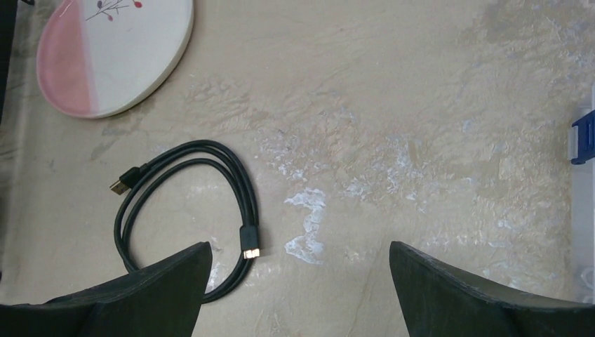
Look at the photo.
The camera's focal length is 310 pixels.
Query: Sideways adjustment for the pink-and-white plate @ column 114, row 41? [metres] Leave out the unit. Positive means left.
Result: 0.209
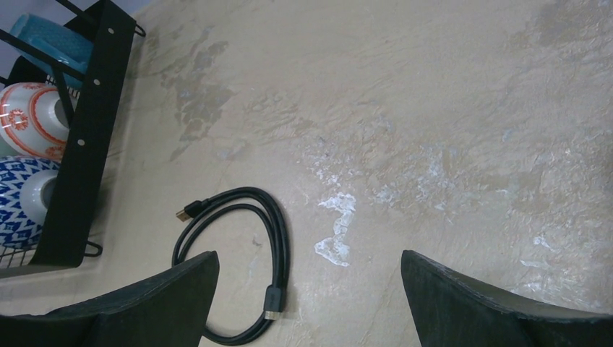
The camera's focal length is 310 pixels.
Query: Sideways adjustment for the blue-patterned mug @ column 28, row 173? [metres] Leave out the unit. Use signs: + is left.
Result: 0.322
